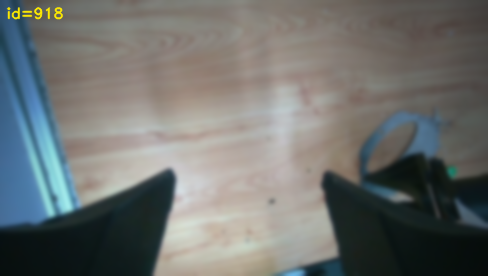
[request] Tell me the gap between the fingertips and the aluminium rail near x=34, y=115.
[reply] roughly 31 cm
